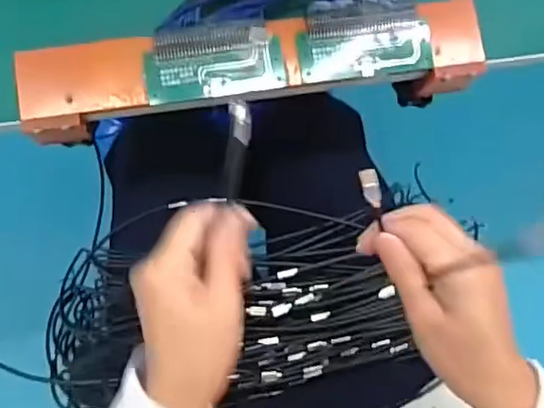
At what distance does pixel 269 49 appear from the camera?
1.390 feet

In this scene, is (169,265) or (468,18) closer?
(169,265)

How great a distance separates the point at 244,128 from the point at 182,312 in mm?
119

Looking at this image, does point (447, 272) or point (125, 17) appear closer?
point (447, 272)

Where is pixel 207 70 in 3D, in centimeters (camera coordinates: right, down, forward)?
(-4.6, -9.6, 42.1)

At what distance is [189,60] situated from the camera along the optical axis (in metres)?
0.42

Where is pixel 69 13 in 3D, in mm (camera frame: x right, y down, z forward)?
(-168, -159, 485)

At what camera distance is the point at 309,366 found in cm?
51.1

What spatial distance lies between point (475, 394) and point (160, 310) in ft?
0.61

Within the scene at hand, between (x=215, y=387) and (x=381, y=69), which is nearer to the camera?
(x=215, y=387)

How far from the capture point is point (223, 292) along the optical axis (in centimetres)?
36.0

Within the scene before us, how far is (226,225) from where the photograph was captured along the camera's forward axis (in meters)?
0.37

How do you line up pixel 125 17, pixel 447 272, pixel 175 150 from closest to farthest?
pixel 447 272 < pixel 125 17 < pixel 175 150

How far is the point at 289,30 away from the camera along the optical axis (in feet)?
1.40

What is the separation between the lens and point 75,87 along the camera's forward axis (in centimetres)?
42.1

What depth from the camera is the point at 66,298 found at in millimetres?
629

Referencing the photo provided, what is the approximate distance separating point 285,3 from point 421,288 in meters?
0.23

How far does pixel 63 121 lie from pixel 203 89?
0.332 ft

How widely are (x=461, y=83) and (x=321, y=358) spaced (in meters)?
0.25

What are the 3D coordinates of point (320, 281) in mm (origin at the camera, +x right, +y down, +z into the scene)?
(43, 67, 524)

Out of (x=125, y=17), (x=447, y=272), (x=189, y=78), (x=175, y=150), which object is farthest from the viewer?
(x=175, y=150)

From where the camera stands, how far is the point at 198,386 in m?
0.35

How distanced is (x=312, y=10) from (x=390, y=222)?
6.57 inches
